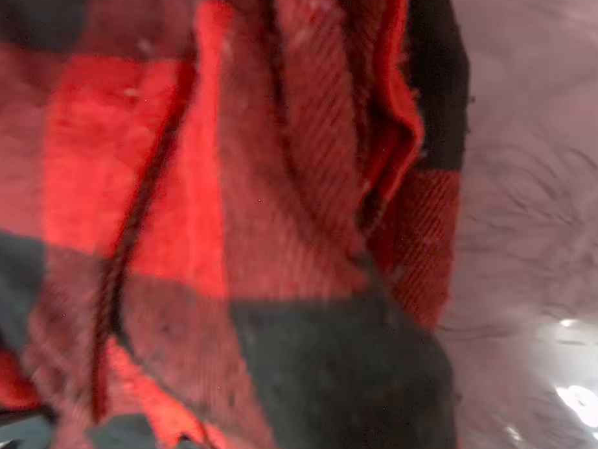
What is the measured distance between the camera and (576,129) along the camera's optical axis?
0.090 meters

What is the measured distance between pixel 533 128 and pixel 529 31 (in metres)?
0.020

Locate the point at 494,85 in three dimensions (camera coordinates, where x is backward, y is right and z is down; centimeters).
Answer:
(-10.0, 4.8, -3.2)

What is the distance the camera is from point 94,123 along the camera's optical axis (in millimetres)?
91

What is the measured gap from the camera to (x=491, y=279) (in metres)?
0.115

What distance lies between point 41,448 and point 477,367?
0.209 metres

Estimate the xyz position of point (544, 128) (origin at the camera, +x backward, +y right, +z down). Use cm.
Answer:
(-9.4, 5.8, -2.1)

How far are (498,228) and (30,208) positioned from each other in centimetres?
10.8

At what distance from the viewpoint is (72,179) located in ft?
0.310

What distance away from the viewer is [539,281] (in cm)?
10.6

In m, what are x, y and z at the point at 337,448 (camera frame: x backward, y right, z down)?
(-0.072, 0.007, 0.035)

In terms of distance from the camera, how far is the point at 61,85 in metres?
0.092

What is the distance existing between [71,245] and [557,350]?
119 millimetres

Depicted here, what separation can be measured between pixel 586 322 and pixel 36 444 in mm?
242

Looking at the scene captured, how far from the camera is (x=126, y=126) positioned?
0.089 metres

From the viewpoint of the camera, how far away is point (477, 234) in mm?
114

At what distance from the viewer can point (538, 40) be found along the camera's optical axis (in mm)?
90
